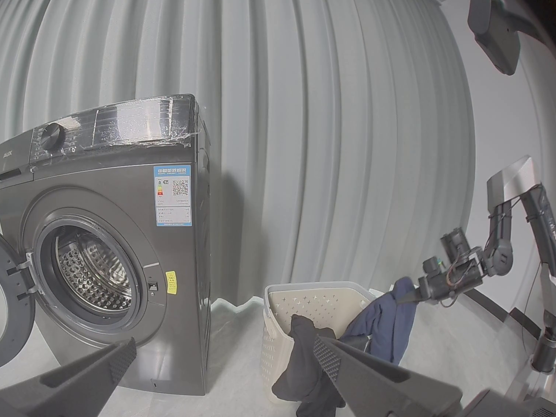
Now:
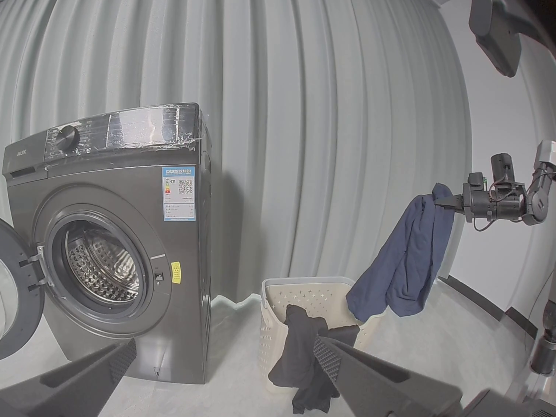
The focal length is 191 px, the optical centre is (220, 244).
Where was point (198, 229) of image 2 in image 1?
[195, 232]
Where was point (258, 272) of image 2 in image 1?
[260, 276]
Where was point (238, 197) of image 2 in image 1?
[238, 198]
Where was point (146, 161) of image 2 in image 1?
[136, 159]
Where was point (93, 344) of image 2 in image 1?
[87, 354]
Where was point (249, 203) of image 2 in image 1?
[250, 204]
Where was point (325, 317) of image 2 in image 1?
[332, 326]
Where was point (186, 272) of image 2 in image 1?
[182, 281]
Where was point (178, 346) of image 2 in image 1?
[176, 354]
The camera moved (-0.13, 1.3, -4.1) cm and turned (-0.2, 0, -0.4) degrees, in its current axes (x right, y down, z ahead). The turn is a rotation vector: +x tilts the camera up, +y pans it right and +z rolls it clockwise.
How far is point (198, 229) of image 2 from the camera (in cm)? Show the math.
Match in image 1: (195, 232)
Lens distortion: small
With the camera's turn undone = (195, 232) rotated by (0.2, 0, 0.4) degrees = (195, 231)
Shift in x = 195 - 198 = -3 px, too small to triangulate
Depth: about 40.1 cm
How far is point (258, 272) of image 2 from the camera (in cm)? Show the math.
Match in image 1: (260, 276)
Lens distortion: small
With the camera's turn undone = (260, 276) rotated by (0.2, 0, 0.4) degrees = (260, 276)
Shift in y = 276 - 272 = 4 px, too small to triangulate
Depth: about 110.4 cm
